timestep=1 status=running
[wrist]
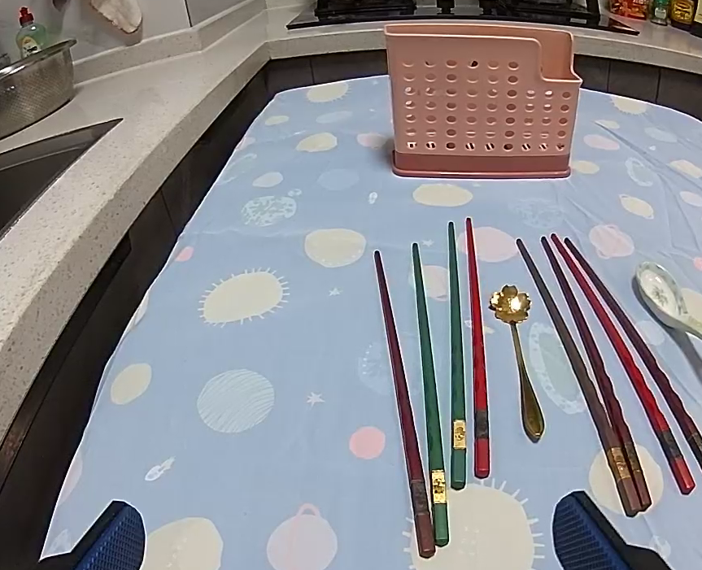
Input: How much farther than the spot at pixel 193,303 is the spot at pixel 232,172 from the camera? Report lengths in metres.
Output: Depth difference is 0.166 m.
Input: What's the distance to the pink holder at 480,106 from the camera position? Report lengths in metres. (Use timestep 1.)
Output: 0.435 m from the camera.
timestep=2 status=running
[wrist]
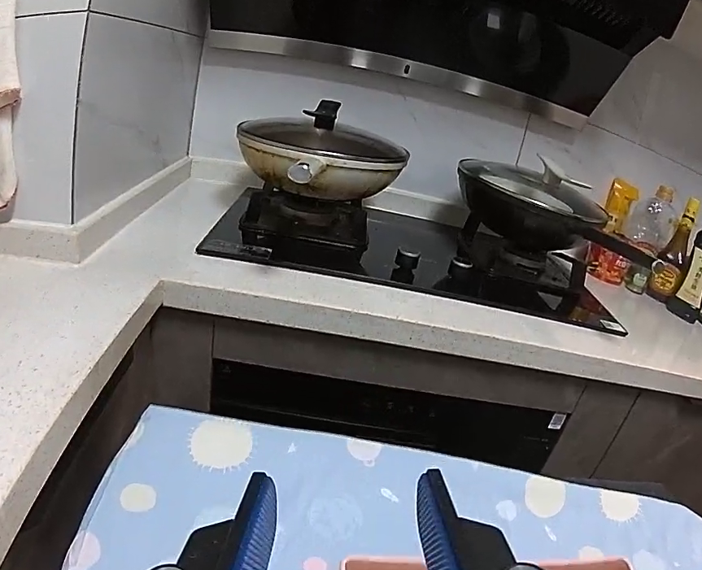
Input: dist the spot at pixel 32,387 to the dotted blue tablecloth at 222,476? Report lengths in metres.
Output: Somewhere around 0.202 m.
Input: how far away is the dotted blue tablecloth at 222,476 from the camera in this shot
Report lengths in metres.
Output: Its depth is about 0.422 m.
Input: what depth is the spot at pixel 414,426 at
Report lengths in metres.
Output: I'd say 0.769 m.
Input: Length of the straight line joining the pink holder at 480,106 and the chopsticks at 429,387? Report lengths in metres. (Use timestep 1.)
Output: The distance is about 0.282 m.
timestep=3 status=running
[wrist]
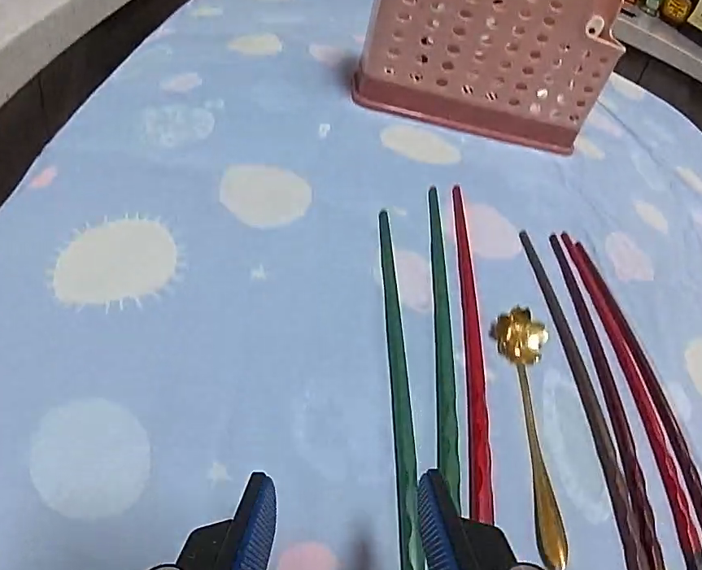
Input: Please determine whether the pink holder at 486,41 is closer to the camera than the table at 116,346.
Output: No
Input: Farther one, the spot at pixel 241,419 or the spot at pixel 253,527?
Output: The spot at pixel 241,419 is farther.
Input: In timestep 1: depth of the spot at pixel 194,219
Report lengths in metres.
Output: Close to 0.465 m.
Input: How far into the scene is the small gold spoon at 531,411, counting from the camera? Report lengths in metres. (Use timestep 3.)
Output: Looks like 0.200 m.
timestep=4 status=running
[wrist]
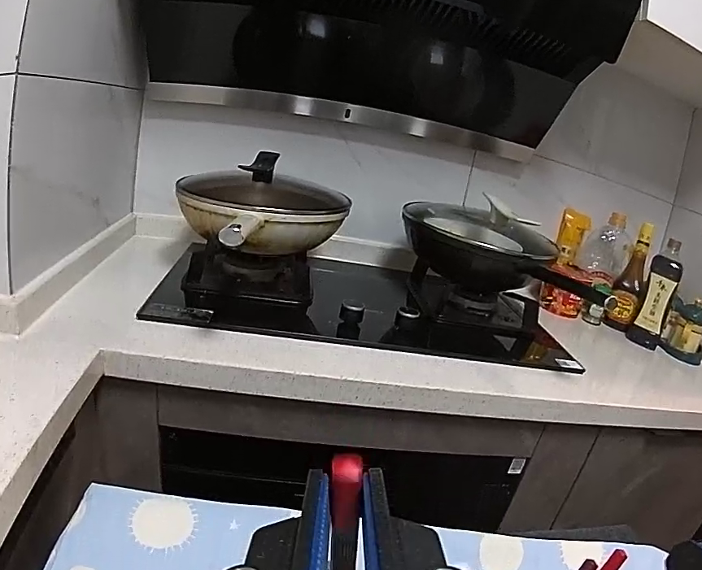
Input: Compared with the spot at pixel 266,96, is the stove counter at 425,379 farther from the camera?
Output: No
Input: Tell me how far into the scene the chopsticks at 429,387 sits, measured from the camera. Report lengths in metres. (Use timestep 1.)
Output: Somewhere near 0.283 m.
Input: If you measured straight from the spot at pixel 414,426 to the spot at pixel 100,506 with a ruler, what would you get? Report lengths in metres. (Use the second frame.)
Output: Around 0.521 m.
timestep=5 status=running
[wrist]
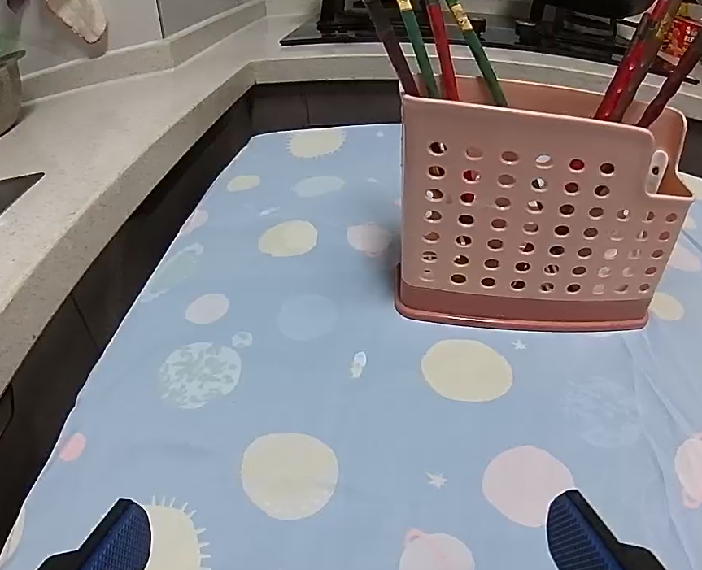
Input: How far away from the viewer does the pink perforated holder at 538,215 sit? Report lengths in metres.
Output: It's 0.265 m away.
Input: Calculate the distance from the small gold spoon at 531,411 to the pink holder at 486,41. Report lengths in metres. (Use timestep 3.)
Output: ~0.247 m
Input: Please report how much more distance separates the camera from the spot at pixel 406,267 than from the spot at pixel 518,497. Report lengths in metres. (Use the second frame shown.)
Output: It's 0.349 m deeper.
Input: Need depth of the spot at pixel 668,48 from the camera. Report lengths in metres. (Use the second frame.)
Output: That's 1.036 m.
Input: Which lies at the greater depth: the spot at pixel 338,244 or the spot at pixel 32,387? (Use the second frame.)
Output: That's the spot at pixel 338,244.
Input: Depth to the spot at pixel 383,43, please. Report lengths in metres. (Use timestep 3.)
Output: That's 0.316 m.
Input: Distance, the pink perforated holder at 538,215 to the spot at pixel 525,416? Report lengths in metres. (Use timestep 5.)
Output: Best guess: 0.112 m.
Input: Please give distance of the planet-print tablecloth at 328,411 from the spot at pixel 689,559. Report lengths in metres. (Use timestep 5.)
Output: The distance is about 0.212 m.
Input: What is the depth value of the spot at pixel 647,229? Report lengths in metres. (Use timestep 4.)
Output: Approximately 1.065 m.
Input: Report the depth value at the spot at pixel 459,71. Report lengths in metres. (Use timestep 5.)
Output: Roughly 0.689 m from the viewpoint.
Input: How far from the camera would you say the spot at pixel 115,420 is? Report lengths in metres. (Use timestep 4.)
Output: Approximately 0.645 m.
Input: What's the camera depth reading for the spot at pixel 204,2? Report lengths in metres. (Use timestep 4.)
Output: I'd estimate 0.835 m.
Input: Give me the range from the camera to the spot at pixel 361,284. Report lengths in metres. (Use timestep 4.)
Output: 1.035 m from the camera.
